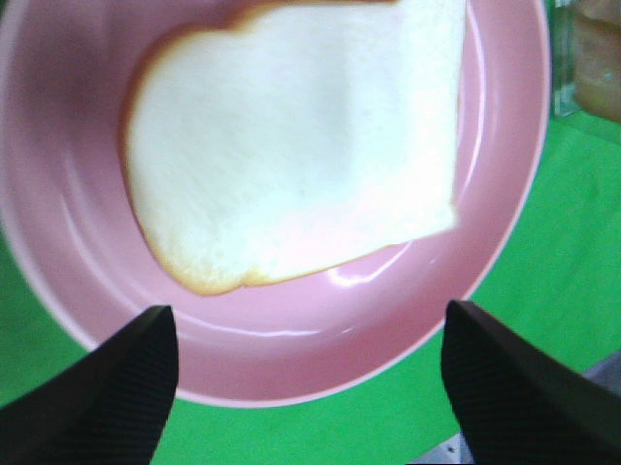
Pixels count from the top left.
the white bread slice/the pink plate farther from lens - The white bread slice
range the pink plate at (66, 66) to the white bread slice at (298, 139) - 7.0 centimetres
